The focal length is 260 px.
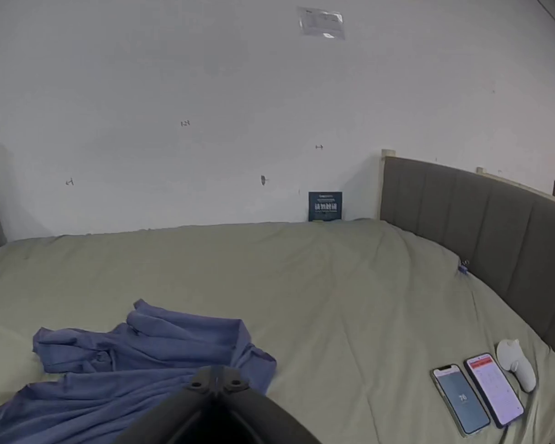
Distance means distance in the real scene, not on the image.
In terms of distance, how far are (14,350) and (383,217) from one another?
141.3 centimetres

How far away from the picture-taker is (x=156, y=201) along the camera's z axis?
1.143m

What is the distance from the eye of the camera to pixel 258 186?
122.1 centimetres

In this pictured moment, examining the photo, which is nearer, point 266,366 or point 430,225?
point 266,366

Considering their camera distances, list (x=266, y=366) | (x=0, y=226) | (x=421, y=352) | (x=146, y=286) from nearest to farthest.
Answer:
(x=266, y=366)
(x=421, y=352)
(x=146, y=286)
(x=0, y=226)

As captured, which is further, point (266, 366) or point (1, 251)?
point (1, 251)

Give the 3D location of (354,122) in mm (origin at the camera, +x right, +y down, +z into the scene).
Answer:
(395, -493, 1217)

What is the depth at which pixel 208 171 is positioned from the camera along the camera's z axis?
1.159m

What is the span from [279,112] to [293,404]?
113.1cm

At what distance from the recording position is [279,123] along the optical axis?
3.813 feet

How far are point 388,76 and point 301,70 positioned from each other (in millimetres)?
477

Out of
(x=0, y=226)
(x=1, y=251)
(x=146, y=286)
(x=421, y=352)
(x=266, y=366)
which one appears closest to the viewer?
(x=266, y=366)

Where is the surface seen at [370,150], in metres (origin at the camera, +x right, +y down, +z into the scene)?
(0.479, -0.366, 1.267)

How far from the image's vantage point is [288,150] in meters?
1.202

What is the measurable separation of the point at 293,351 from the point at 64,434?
38.2cm

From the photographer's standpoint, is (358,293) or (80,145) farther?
(80,145)

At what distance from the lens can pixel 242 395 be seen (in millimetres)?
76

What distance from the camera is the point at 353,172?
1.285 metres

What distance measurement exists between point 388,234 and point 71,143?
58.97 inches

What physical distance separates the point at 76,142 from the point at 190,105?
23.67 inches

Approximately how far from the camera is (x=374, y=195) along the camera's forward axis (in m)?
1.332

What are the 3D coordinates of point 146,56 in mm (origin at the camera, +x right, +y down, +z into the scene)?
(-546, -802, 955)

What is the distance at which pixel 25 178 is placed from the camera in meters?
0.946
